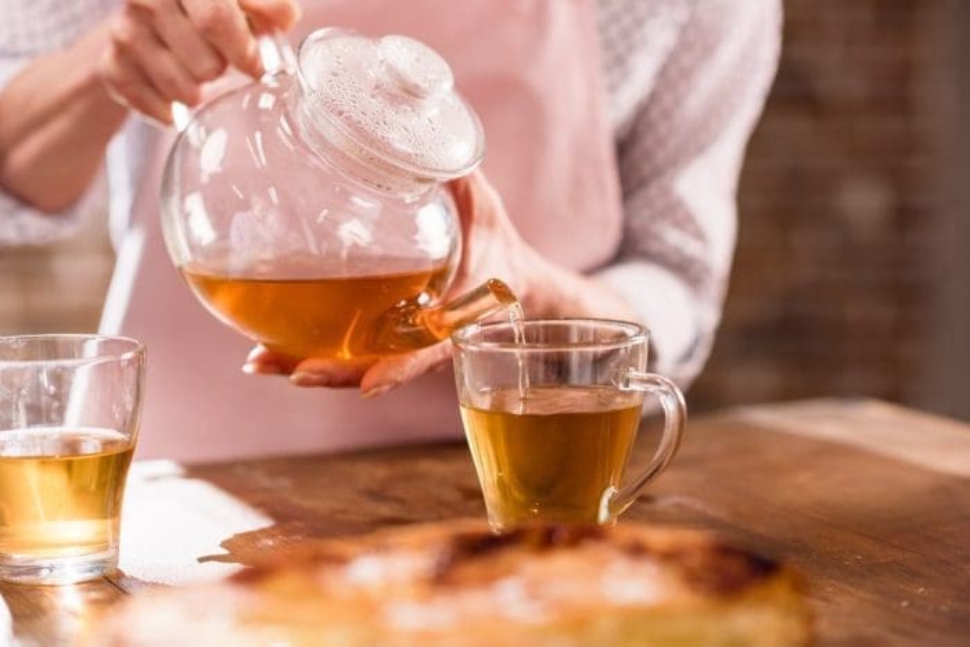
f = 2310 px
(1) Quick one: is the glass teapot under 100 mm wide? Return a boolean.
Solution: False
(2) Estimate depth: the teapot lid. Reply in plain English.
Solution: 1053 mm, roughly.
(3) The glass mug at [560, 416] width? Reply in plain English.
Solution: 107 mm wide.
